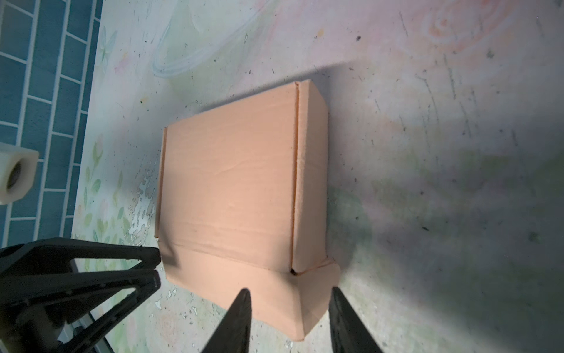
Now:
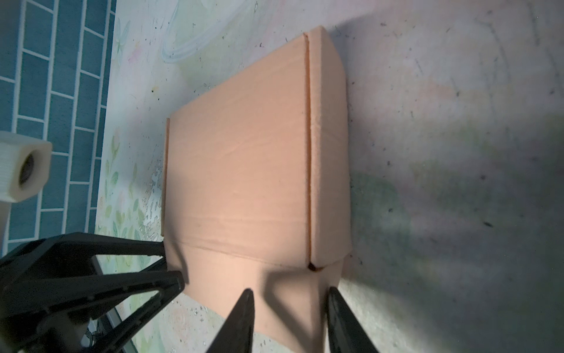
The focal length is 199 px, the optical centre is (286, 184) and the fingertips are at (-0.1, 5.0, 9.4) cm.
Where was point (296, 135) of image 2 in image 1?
[285, 165]
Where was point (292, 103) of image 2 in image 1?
[283, 138]
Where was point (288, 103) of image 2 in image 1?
[280, 137]
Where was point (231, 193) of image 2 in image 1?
[225, 204]
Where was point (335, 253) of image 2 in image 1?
[311, 261]
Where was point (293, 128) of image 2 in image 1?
[283, 158]
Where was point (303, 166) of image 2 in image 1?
[289, 191]
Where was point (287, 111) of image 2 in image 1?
[279, 143]
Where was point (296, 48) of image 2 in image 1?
[288, 93]
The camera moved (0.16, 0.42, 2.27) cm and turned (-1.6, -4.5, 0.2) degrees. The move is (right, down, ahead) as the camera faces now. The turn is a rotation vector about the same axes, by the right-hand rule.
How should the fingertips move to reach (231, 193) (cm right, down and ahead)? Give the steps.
Match in image 1: (225, 204)
Lens distortion: small
With the camera's turn undone = (225, 204) rotated by (1.6, 4.5, -0.2) degrees = (242, 198)
Parallax in x = 242 - 231 = 11 px
Pixels from centre = 242 - 286 = -44 px
Depth = (focal length * move right - pixels from centre * move ahead) / parallax = (199 * 0.16 - (-44) * 2.27) / 11 = (31.84 - (-99.88)) / 11 = 131.72 / 11 = 12.0 cm
Right of the camera = (x - centre x) * depth / focal length = (231 - 286) * 12.0 / 199 = -3.3 cm
Down from the camera = (y - centre y) * depth / focal length = (193 - 184) * 12.0 / 199 = 0.5 cm
Offset = (right, down, depth) - fingertips = (-3.3, 0.5, 12.0) - (-0.1, 5.0, 9.4) = (-3.2, -4.5, 2.6) cm
Between the fingers? no
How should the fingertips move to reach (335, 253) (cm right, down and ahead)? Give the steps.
Match in image 1: (311, 261)
Lens distortion: small
With the camera's turn undone = (311, 261) rotated by (1.6, 4.5, -0.2) degrees = (327, 256)
Parallax in x = 327 - 335 = -8 px, too small to triangulate
Depth ≈ 9.8 cm
Right of the camera ≈ 2.4 cm
Down from the camera ≈ 3.1 cm
Offset = (right, down, depth) - fingertips = (2.4, 3.1, 9.8) - (-0.1, 5.0, 9.4) = (2.5, -1.9, 0.4) cm
Between the fingers? maybe
